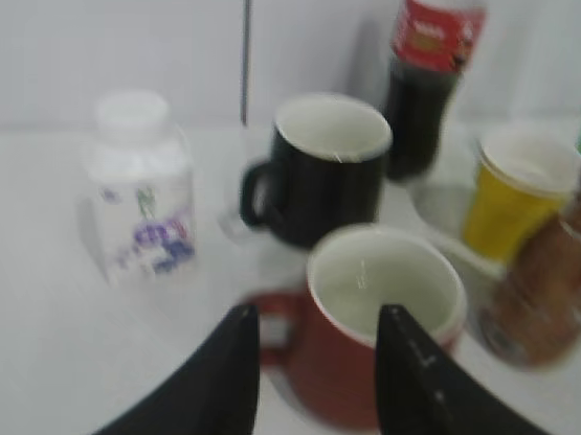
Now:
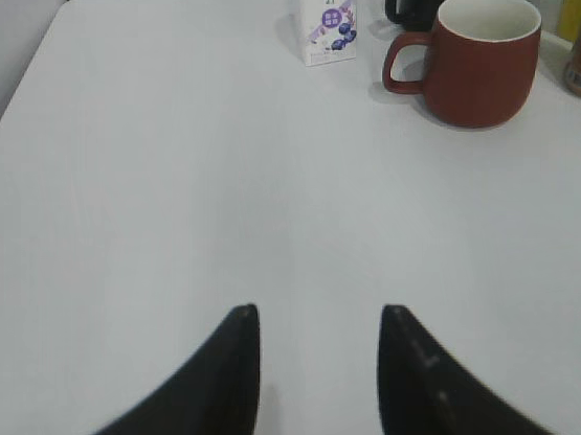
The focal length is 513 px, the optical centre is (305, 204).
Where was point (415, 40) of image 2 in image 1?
[272, 305]
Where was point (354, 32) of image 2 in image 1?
[190, 250]
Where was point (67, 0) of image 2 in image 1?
out of view
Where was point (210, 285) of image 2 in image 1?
out of view
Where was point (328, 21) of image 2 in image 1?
[145, 239]
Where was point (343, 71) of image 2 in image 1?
[173, 304]
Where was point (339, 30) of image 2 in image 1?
[165, 248]
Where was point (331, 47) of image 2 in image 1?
[152, 269]
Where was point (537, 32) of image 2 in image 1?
[459, 319]
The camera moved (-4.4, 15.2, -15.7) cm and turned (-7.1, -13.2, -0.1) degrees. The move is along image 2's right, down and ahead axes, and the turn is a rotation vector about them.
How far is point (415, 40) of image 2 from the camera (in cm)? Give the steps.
Match in image 1: (272, 305)
Lens distortion: small
With the camera's turn undone = (272, 305) rotated by (7.1, 13.2, 0.1) degrees = (391, 241)
Shift in y = 241 − 40 = 201 px
Pixels from centre = 241 − 204 = 37 px
Depth = (focal length × move down − pixels from centre × move ahead) / shift = (513 × 15.2 − 37 × (-15.7)) / 201 = (7797.6 − (-580.9)) / 201 = 8378.5 / 201 = 41.7 cm
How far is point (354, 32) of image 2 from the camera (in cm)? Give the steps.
Match in image 1: (190, 250)
Lens distortion: small
With the camera's turn undone = (190, 250) rotated by (7.1, 13.2, 0.1) degrees = (310, 186)
Shift in y = 186 − 32 = 154 px
Pixels from centre = 186 − 204 = -18 px
Depth = (focal length × move down − pixels from centre × move ahead) / shift = (513 × 15.2 − (-18) × (-15.7)) / 154 = (7797.6 − 282.6) / 154 = 7515 / 154 = 48.8 cm
